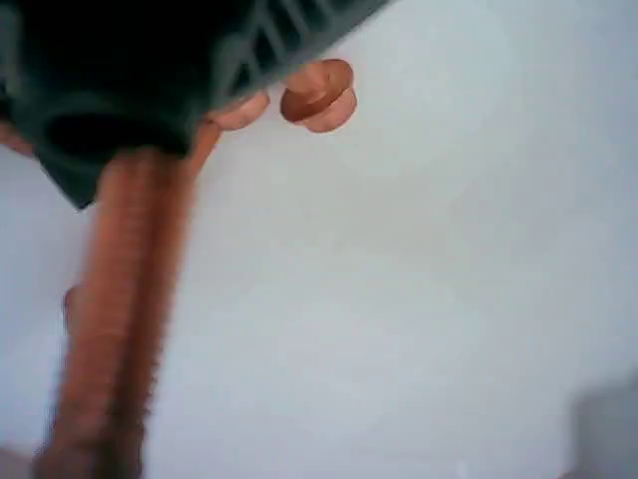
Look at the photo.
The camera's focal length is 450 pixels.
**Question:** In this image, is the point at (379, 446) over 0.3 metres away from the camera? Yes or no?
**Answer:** No.

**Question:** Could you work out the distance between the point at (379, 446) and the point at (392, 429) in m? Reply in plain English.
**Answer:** The distance separating the point at (379, 446) and the point at (392, 429) is roughly 0.009 metres.

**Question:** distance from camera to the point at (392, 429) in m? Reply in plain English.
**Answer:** Relative to the camera, the point at (392, 429) sits at a depth of 0.190 metres.

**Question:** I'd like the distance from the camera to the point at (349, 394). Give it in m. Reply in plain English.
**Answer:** The camera is separated from the point at (349, 394) by 0.188 metres.

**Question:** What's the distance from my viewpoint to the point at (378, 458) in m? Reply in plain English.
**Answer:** The z-distance from the camera to the point at (378, 458) is 0.192 metres.

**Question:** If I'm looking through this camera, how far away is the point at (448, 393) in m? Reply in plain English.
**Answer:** Along the camera's viewing axis, the point at (448, 393) is 0.191 metres out.

